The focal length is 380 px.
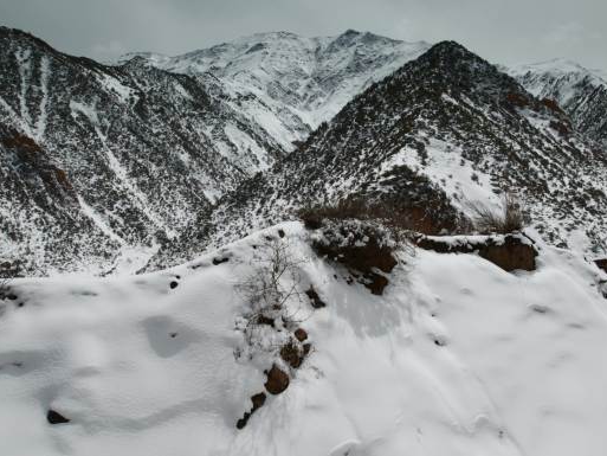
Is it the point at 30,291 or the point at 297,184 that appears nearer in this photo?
the point at 30,291

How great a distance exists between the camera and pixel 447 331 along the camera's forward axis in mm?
5568

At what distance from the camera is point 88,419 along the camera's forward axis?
4.03 meters

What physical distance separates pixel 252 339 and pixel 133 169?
45944 mm

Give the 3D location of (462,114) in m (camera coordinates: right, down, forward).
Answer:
(9.14, -6.53, 21.31)

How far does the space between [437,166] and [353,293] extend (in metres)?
11.9

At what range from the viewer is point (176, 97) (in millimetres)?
69273

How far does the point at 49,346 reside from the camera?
14.6 ft

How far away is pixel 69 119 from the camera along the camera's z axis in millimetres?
46795

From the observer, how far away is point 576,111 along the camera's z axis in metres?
66.8

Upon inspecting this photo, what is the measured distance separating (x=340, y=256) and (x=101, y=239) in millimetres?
32952

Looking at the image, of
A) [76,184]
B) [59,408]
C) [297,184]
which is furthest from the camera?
[76,184]

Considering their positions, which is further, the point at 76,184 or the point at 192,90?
the point at 192,90

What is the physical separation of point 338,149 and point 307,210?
16.7 meters

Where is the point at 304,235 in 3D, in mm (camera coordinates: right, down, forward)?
(34, 123, 6584)

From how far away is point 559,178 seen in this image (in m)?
18.9

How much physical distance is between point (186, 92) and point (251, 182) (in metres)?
53.4

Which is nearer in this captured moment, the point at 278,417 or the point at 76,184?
the point at 278,417

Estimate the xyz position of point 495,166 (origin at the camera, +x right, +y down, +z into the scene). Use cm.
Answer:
(918, -294, 1762)

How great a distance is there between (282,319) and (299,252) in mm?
1340

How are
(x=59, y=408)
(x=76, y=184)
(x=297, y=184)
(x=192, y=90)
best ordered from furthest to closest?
(x=192, y=90), (x=76, y=184), (x=297, y=184), (x=59, y=408)

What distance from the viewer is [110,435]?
3.97 metres

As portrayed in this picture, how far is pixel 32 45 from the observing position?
53.1 m
